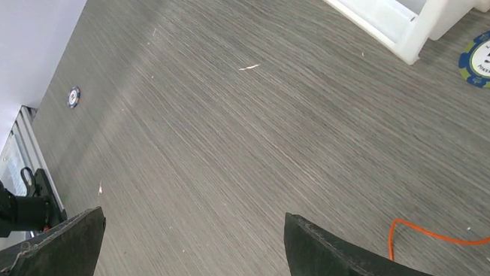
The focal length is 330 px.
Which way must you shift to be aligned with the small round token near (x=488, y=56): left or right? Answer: right
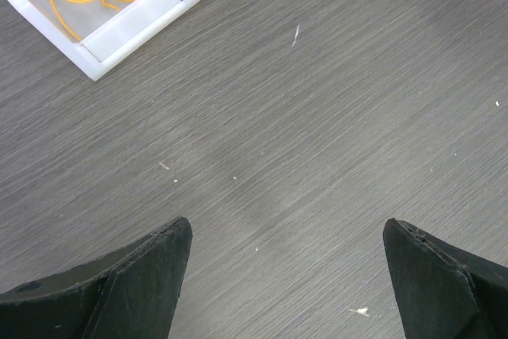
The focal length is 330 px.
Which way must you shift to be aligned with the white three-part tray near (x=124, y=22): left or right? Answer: left
